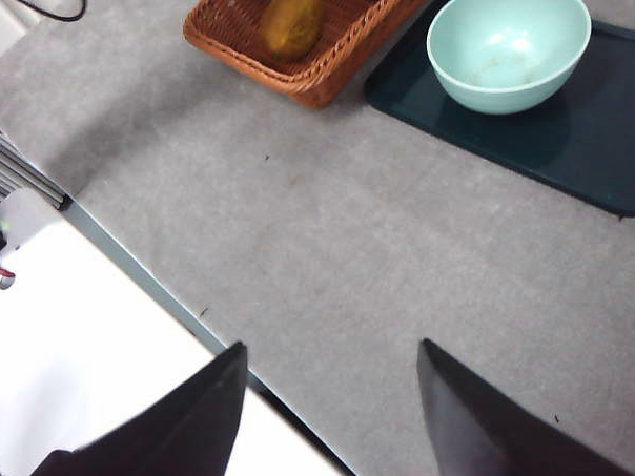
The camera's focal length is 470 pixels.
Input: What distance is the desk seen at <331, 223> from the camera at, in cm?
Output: 40cm
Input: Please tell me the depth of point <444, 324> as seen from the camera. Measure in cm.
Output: 34cm
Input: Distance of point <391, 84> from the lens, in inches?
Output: 18in
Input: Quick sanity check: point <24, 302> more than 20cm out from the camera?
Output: Yep
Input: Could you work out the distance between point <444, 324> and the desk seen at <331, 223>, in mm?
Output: 127mm
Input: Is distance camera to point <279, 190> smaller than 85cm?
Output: Yep
